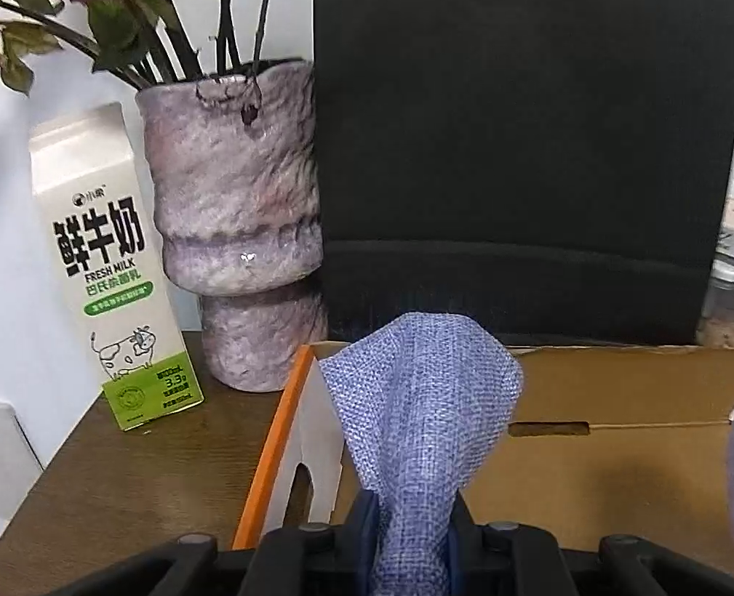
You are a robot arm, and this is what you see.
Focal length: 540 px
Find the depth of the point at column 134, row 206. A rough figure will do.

Approximately 333 millimetres.

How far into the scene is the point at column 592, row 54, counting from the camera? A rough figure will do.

Approximately 265 millimetres.

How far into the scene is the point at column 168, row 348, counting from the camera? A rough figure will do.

Approximately 383 millimetres.

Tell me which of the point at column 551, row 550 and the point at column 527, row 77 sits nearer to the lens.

The point at column 551, row 550.

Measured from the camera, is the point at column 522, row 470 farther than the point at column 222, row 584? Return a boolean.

True

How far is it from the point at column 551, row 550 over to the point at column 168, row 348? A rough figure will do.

Approximately 349 millimetres.

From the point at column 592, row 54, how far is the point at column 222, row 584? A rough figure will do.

Approximately 301 millimetres.

